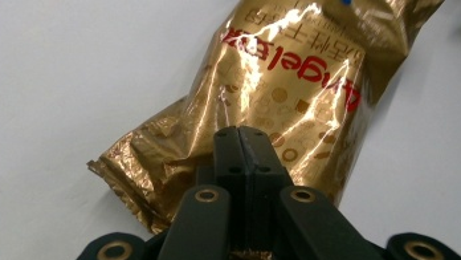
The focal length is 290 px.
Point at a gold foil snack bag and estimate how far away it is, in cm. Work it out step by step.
Location: (305, 57)
Edges: (213, 38), (351, 168)
Span in the image = sqrt((351 - 213)**2 + (168 - 38)**2) = 190 px
Real span ~ 7.7 cm
Distance = focal length * real span / span in the image = 290 * 7.7 / 190 = 11.8 cm
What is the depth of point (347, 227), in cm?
6.2
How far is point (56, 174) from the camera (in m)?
0.13
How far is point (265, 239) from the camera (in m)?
0.08
